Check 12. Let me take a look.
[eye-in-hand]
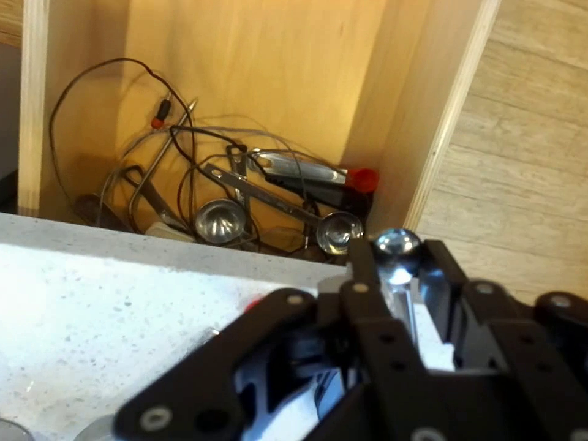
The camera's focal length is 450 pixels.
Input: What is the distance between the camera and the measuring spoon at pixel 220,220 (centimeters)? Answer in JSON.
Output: {"result_cm": 40.0}
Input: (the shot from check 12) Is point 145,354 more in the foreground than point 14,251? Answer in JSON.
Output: {"result": false}
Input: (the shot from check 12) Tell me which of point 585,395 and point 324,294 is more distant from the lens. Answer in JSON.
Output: {"result": "point 324,294"}
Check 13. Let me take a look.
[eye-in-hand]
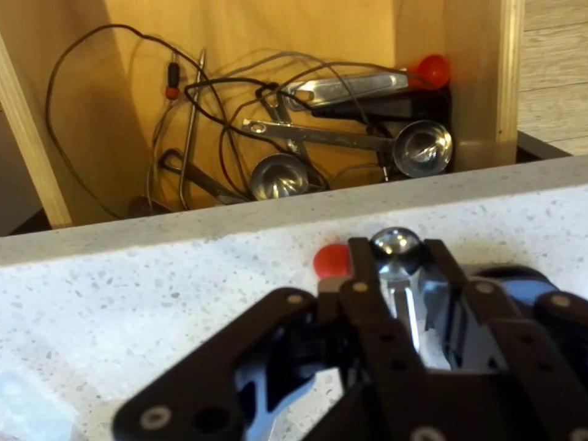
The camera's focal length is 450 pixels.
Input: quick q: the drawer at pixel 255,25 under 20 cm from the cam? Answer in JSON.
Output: {"result": false}
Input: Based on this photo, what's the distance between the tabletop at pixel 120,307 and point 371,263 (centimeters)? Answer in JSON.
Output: {"result_cm": 12.6}
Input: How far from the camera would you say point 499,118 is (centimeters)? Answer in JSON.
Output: {"result_cm": 25.8}
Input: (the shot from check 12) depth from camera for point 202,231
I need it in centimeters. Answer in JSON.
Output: {"result_cm": 39.7}
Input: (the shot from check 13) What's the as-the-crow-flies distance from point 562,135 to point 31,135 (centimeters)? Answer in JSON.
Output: {"result_cm": 137.9}
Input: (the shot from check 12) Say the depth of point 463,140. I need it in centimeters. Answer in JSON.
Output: {"result_cm": 134.1}
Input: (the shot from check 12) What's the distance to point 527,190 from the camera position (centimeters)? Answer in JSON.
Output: {"result_cm": 144.2}
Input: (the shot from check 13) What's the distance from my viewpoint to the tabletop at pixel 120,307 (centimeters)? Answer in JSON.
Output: {"result_cm": 21.0}
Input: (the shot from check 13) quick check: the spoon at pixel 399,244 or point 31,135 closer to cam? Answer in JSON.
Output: {"result": "spoon at pixel 399,244"}
